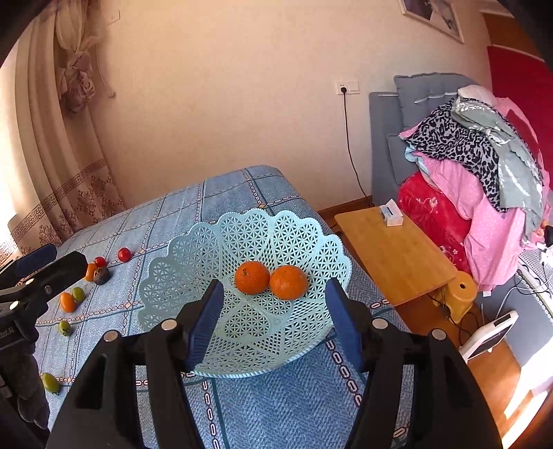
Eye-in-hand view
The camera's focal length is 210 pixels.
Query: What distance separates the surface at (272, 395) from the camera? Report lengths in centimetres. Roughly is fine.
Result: Around 14 cm.
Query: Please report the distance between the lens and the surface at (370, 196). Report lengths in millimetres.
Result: Somewhere near 1564 mm.
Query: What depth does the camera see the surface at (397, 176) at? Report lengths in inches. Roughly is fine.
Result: Roughly 47 in.
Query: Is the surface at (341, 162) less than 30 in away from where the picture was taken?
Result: no
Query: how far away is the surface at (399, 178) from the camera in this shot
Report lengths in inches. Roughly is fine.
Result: Maybe 47 in.
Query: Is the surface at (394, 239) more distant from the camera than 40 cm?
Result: yes
